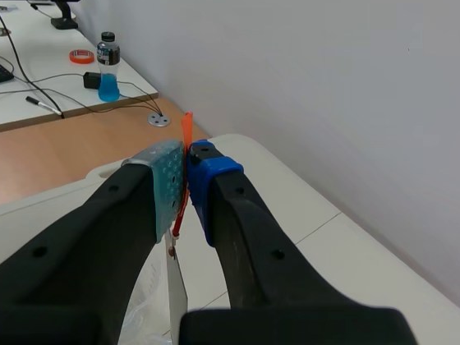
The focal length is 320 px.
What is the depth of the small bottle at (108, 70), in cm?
104.3
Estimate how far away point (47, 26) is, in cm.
143.7
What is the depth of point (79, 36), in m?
1.41
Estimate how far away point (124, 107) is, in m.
1.08
